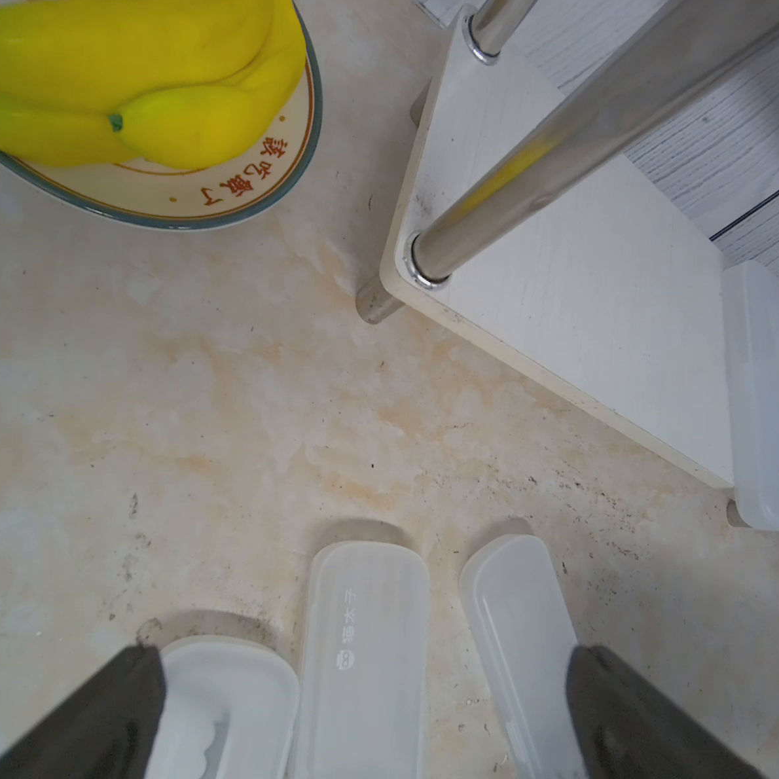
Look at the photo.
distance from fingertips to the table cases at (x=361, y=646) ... 6.1 in
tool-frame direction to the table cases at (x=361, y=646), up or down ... down
